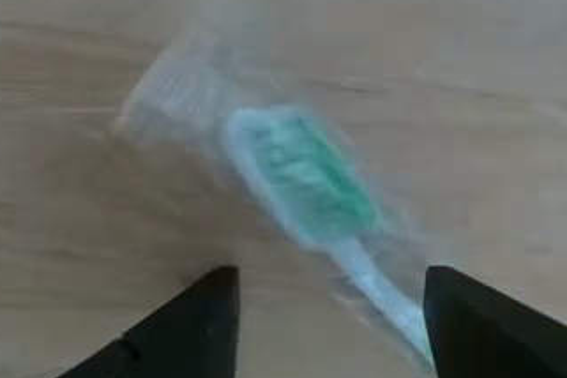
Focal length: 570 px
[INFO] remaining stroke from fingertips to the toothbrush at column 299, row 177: 0.005 metres
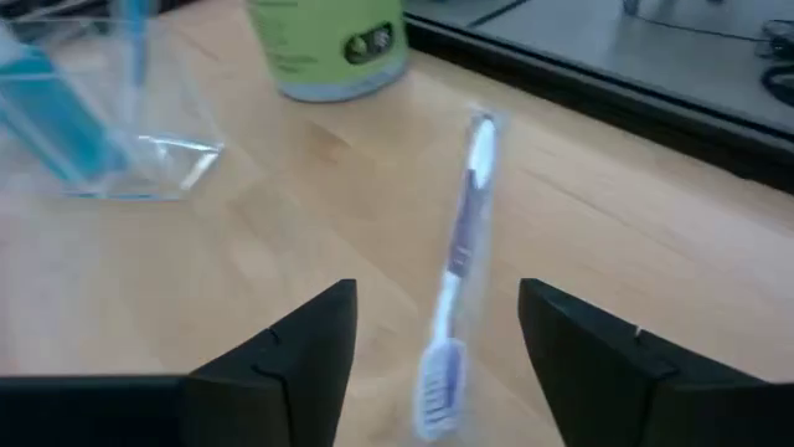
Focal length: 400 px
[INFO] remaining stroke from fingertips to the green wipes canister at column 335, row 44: 0.175 metres
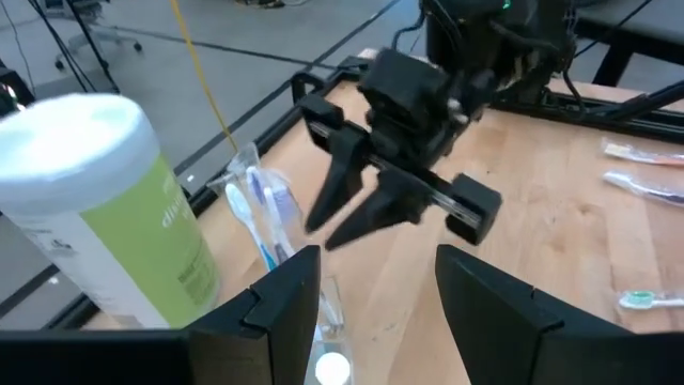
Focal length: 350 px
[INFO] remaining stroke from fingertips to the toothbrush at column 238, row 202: 0.153 metres
